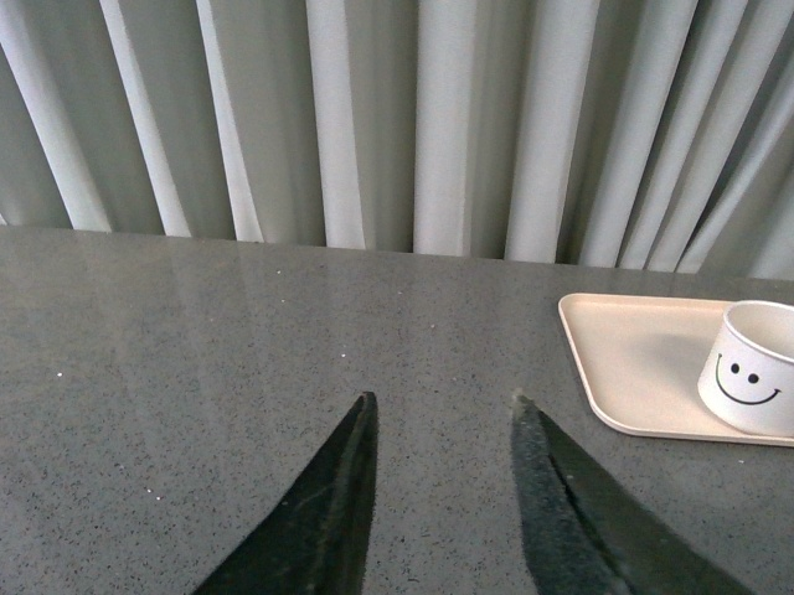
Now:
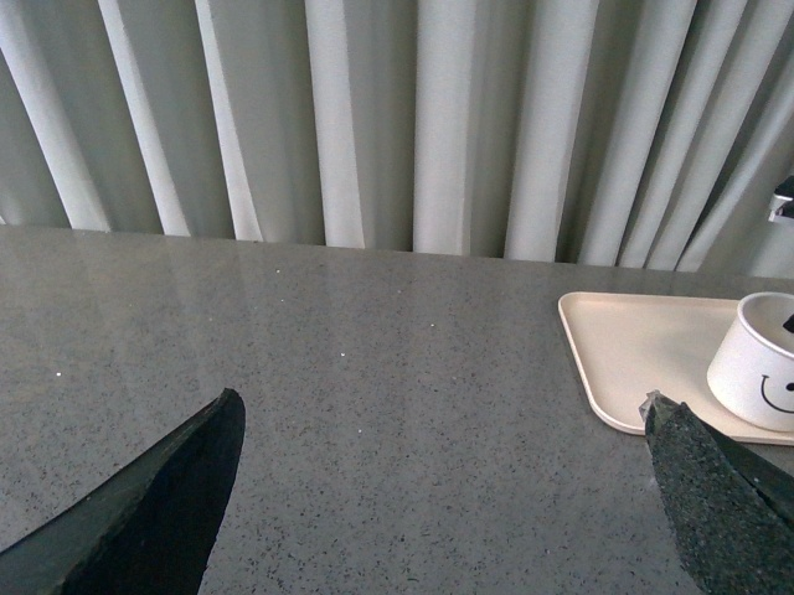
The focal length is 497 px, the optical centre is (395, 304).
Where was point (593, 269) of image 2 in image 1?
[594, 270]
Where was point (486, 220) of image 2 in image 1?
[487, 221]
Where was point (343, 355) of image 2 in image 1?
[343, 356]
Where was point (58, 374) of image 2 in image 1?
[59, 375]
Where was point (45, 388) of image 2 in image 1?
[46, 388]
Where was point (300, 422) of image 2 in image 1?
[301, 422]
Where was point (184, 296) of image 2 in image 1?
[185, 297]
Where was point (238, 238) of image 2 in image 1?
[239, 239]
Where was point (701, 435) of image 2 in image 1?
on the gripper
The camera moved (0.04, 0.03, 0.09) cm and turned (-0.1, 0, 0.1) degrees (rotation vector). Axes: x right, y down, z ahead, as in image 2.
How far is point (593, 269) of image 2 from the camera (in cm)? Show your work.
Match in image 1: (594, 270)
Lens distortion: small
Corrected for the turn = (594, 270) rotated by (0.1, 0, -0.1) degrees = (594, 269)
Disparity in x = 594 - 593 = 1 px, too small to triangulate
Depth ≈ 67.8 cm
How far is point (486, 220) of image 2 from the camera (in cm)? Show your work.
Match in image 1: (487, 221)
Lens distortion: small
Corrected for the turn = (487, 221) rotated by (0.1, 0, -0.1) degrees = (487, 220)
Disparity in x = 487 - 486 = 1 px, too small to triangulate
Depth ≈ 70.3 cm
